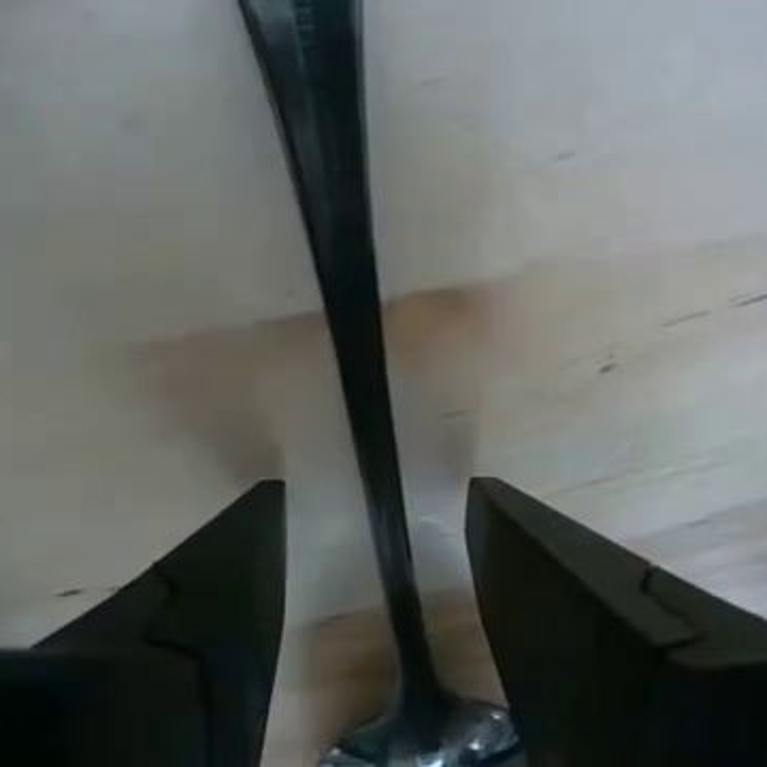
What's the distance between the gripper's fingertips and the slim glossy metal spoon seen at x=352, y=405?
0.018 metres
